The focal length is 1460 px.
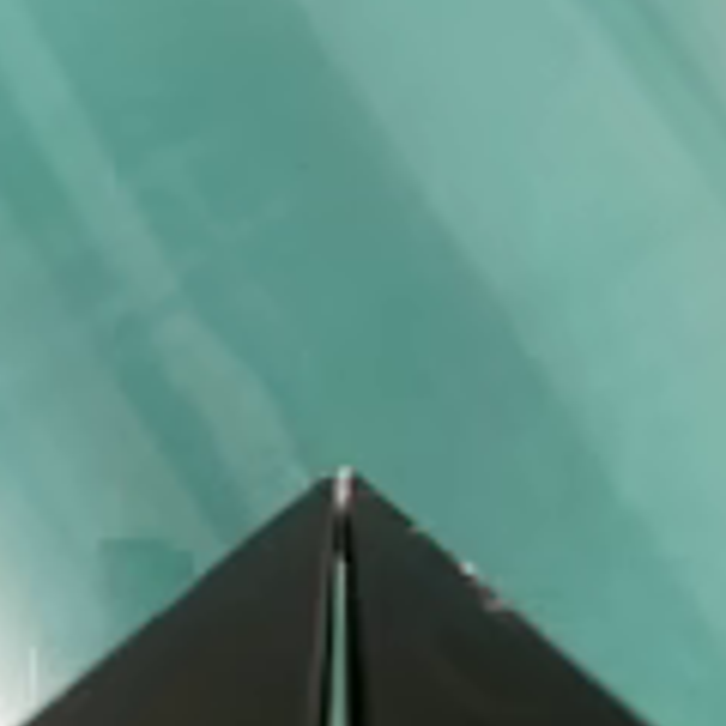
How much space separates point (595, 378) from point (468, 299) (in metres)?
0.047

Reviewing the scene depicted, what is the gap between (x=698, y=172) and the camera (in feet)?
1.556

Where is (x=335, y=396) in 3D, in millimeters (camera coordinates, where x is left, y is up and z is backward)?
(8, -10, -453)

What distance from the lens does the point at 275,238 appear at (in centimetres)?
46.0

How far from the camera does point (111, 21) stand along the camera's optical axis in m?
0.469

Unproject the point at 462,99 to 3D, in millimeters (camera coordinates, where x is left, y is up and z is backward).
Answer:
(-33, 86, -471)

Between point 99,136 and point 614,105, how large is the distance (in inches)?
6.60

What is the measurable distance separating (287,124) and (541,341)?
4.23 inches

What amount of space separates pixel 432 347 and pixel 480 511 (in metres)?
0.053

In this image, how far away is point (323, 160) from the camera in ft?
1.524

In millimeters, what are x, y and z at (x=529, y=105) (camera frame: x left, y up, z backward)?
(-54, 84, -472)

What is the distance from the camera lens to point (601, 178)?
0.471 meters

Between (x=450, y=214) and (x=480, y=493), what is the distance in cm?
8.9

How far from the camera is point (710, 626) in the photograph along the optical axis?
1.486ft

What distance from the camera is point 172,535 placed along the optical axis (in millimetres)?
444

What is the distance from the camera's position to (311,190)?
46.3 centimetres

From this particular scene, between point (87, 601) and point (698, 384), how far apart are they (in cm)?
20.1

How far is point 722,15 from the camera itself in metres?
0.483
